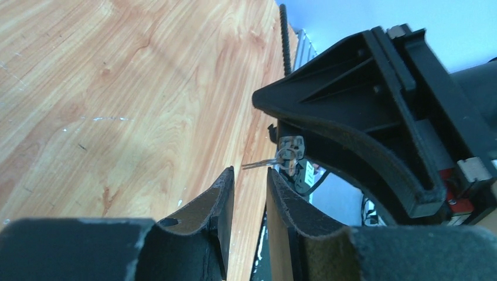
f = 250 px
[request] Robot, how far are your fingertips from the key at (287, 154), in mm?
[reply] 28 mm
